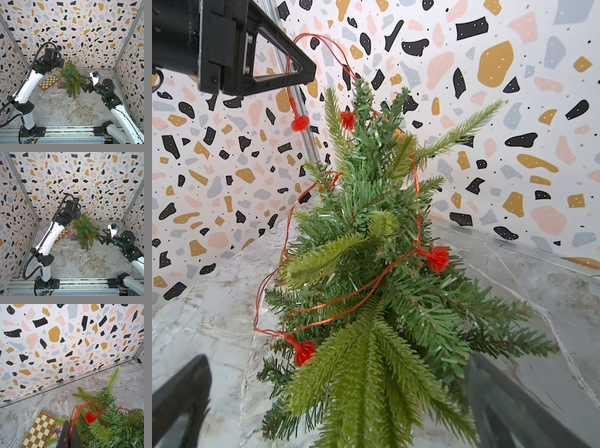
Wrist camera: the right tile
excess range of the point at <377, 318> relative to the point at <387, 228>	30 mm
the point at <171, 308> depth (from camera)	589 mm
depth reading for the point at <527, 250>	600 mm
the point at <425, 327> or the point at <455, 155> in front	The point at <425, 327>
